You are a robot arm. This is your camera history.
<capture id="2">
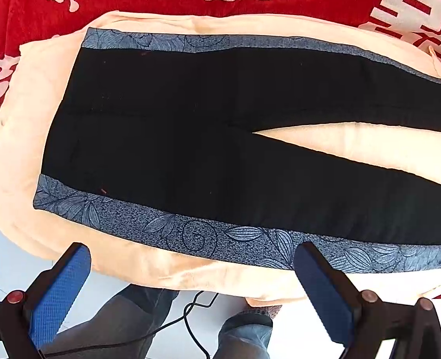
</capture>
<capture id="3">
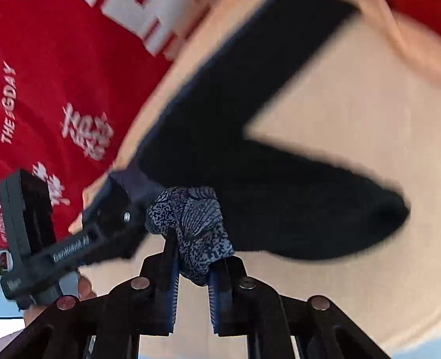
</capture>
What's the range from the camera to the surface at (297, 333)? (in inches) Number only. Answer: 3
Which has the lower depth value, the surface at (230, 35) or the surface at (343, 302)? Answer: surface at (343, 302)
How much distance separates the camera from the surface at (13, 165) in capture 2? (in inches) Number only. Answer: 14
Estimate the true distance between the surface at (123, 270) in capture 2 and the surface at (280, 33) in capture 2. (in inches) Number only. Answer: 20
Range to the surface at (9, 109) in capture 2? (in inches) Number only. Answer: 15
